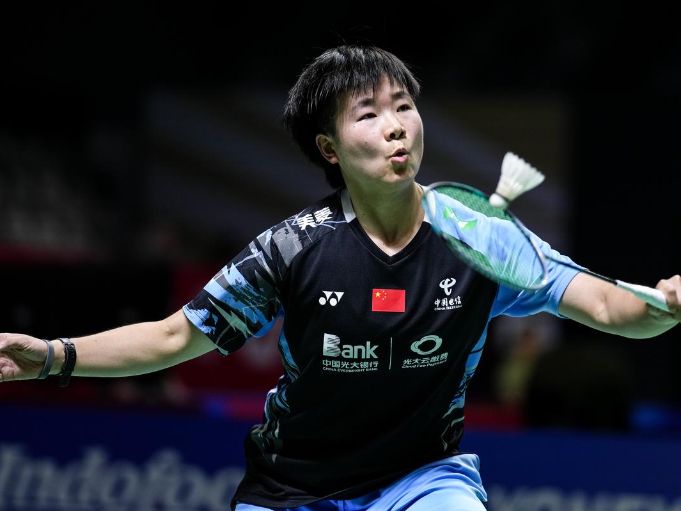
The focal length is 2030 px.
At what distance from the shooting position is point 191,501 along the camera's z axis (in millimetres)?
9672

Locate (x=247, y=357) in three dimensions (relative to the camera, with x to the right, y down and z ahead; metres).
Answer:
(-0.66, 0.72, 14.39)

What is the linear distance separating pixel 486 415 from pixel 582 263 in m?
7.04

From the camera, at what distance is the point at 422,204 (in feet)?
17.1

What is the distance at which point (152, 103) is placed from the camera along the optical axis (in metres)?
20.8

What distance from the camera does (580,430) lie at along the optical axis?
995cm

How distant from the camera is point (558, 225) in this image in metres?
19.4

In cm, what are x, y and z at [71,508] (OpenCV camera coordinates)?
(-129, 122, 975)

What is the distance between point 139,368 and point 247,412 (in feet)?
24.9

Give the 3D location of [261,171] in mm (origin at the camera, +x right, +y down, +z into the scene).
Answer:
(-797, -856, 20594)

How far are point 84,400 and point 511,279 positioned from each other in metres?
5.64

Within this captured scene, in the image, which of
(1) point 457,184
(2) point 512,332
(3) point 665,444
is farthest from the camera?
(2) point 512,332

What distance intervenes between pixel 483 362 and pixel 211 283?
35.7 feet

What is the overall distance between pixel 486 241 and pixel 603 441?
169 inches

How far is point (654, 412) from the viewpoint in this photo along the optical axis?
48.9ft

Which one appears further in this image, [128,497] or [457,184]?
[128,497]

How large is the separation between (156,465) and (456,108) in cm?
1060

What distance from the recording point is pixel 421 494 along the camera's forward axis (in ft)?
16.6

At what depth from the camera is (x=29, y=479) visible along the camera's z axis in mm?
9898

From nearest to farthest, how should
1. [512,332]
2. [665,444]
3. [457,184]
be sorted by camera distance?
[457,184] → [665,444] → [512,332]

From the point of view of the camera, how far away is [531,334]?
648 inches

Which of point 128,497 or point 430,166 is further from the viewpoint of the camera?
point 430,166
